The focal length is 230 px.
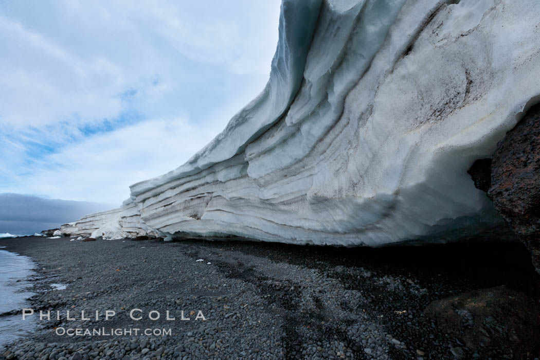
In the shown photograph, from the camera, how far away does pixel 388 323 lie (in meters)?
2.31

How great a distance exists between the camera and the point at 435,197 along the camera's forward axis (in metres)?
2.38

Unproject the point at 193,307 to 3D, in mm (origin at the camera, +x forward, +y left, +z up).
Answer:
(3008, 1023, -1701)

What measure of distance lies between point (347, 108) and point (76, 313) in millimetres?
4948

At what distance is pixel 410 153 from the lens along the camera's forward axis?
2389 mm

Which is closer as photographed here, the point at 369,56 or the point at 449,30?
the point at 449,30

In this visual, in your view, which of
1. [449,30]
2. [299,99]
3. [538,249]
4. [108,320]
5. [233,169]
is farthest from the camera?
[233,169]

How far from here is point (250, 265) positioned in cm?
490

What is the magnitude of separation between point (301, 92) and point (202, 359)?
4.16 metres

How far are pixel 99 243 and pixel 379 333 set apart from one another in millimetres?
14401

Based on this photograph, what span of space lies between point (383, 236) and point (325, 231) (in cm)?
114

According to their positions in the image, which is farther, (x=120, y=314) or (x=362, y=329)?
(x=120, y=314)

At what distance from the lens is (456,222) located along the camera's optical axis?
259 cm

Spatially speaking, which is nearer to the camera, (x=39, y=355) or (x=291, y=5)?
(x=39, y=355)

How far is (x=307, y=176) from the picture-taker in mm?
4699

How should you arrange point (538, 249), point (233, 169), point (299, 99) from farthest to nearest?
point (233, 169) → point (299, 99) → point (538, 249)

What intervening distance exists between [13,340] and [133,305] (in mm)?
1210

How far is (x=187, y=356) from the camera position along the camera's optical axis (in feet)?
6.84

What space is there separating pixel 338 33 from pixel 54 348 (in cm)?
500

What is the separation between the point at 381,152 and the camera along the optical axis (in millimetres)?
2803

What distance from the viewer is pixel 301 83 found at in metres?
4.24

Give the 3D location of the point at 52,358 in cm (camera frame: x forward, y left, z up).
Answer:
(220, 212, -173)

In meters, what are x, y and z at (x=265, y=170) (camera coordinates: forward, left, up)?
(5.70, 0.12, 0.24)
